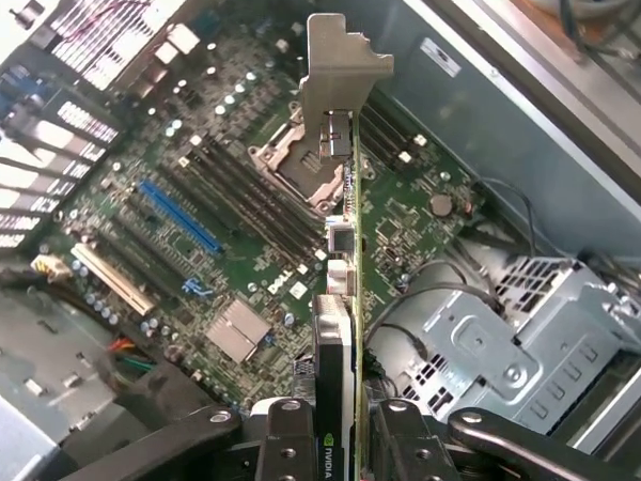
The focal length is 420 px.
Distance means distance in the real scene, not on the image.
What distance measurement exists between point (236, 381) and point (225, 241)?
0.13m

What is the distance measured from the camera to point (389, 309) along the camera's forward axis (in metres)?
0.39

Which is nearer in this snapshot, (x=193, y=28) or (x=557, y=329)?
(x=557, y=329)

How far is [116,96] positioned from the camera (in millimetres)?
356

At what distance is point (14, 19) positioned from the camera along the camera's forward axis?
0.23 meters

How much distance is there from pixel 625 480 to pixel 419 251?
317 millimetres

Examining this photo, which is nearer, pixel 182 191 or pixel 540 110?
pixel 540 110

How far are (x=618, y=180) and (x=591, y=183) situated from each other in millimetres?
15

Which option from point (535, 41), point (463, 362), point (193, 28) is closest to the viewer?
point (463, 362)

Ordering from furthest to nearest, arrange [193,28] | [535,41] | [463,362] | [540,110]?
1. [535,41]
2. [193,28]
3. [463,362]
4. [540,110]

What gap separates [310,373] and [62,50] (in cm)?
27.6

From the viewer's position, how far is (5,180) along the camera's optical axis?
295mm

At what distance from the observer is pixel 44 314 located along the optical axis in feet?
1.08

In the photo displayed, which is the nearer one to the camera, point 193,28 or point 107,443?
point 107,443

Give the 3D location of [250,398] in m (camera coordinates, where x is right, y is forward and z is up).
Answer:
(-0.064, 0.382, -0.145)

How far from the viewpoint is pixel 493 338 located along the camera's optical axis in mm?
309

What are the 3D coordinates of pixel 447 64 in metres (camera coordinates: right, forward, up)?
(0.084, 0.281, 0.117)

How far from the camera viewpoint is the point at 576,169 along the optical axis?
0.851ft

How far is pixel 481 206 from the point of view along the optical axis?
39.3cm

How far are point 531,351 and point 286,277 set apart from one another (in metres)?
0.21

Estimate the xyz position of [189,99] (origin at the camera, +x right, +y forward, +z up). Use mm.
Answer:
(-117, 376, 126)

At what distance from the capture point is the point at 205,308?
0.38 metres

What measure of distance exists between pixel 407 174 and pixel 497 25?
18.6 centimetres
